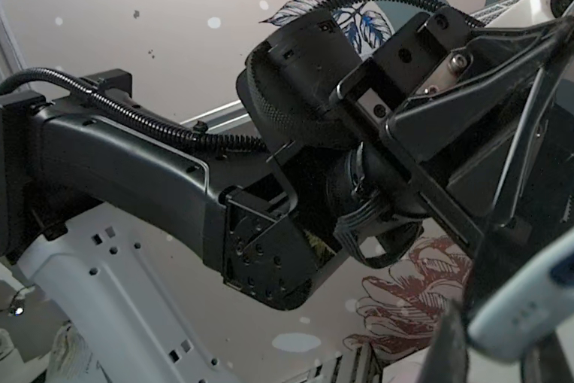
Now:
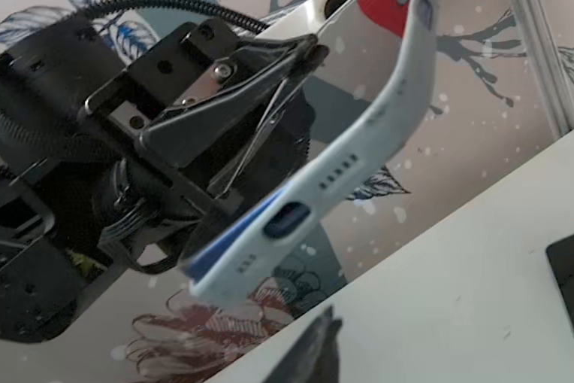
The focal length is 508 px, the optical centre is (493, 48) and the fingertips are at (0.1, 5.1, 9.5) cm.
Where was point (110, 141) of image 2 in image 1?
[354, 128]
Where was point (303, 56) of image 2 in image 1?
[563, 39]
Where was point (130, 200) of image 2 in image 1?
[366, 191]
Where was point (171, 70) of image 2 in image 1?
[410, 59]
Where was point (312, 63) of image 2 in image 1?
[570, 49]
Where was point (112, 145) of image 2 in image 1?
[356, 132]
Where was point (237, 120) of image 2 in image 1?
[482, 114]
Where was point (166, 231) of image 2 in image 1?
[390, 225]
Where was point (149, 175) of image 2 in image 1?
[388, 167]
